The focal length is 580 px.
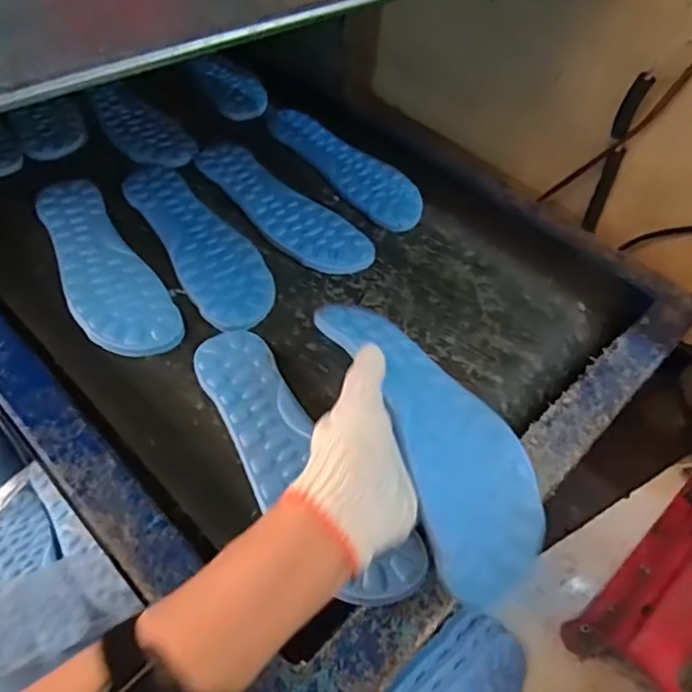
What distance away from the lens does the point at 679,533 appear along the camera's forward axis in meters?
0.539

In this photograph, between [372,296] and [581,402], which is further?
[372,296]

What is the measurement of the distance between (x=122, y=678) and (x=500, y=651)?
288mm

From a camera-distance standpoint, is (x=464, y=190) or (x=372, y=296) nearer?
(x=372, y=296)

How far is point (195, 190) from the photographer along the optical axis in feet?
2.164

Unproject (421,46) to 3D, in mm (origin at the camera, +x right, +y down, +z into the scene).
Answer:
(97, -386, 765)

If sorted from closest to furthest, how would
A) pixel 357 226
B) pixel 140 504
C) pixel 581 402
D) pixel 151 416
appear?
1. pixel 140 504
2. pixel 151 416
3. pixel 581 402
4. pixel 357 226

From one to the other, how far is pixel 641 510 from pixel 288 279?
42.0 centimetres

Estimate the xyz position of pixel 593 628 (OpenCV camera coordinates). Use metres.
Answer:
(0.209, 0.239, 0.498)

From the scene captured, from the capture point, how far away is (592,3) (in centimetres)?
60.3

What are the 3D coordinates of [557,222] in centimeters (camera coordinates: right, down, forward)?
(24.7, -14.4, 69.7)

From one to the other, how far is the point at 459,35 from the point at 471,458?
0.572 metres

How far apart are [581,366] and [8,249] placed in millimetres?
550

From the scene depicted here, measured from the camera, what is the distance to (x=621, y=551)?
553 millimetres

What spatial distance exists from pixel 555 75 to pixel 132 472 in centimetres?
59.2

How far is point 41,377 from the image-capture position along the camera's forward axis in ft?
1.569

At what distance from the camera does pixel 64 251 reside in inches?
22.46

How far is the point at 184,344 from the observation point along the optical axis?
1.715 ft

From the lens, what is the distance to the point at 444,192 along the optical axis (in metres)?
0.714

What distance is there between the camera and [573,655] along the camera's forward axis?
1.619 feet

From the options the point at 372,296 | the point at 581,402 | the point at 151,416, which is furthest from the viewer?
the point at 372,296

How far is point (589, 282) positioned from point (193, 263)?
0.423m

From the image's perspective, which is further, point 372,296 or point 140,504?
point 372,296
